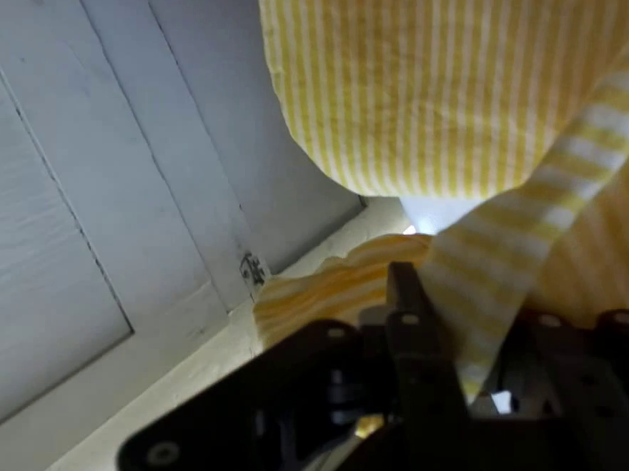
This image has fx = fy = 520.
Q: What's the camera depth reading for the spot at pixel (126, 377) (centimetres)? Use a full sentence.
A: The estimated depth of the spot at pixel (126, 377) from the camera is 50.6 centimetres.
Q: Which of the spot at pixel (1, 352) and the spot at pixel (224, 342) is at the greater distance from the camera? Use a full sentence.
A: From the camera's viewpoint, the farther of the spot at pixel (1, 352) and the spot at pixel (224, 342) is the spot at pixel (224, 342).
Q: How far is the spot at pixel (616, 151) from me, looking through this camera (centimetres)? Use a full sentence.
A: The range from the camera to the spot at pixel (616, 151) is 13.1 centimetres.
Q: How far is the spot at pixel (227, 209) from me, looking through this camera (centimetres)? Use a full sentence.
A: From the lens, the spot at pixel (227, 209) is about 62.4 centimetres away.
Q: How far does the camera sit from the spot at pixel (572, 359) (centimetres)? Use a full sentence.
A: The camera's distance to the spot at pixel (572, 359) comes out to 10.3 centimetres.
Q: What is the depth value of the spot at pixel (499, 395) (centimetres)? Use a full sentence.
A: The distance between the lens and the spot at pixel (499, 395) is 10.4 centimetres.
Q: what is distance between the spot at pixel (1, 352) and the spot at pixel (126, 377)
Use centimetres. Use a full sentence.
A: The spot at pixel (1, 352) and the spot at pixel (126, 377) are 11.2 centimetres apart.
